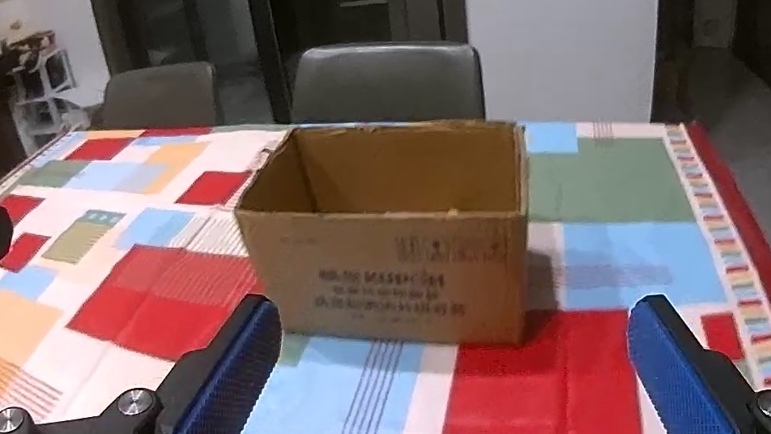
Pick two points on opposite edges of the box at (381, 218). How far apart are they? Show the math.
Real size ≈ 19.9 cm
Edges: (381, 125), (381, 338)
Size in pixels = 338 - 125 = 213 px
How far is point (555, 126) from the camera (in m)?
0.779
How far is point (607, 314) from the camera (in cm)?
43.8
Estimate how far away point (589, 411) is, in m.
0.348
